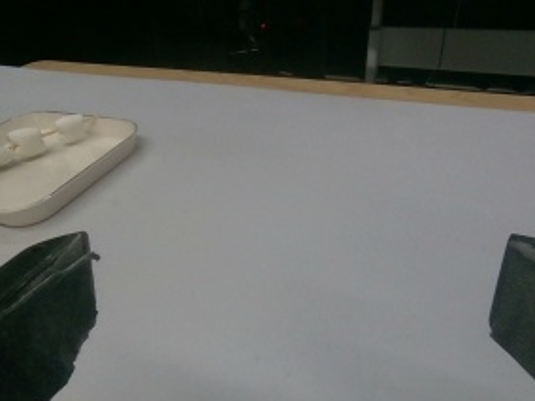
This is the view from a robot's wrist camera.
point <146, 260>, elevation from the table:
0 cm
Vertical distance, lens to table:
17 cm
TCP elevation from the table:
9 cm
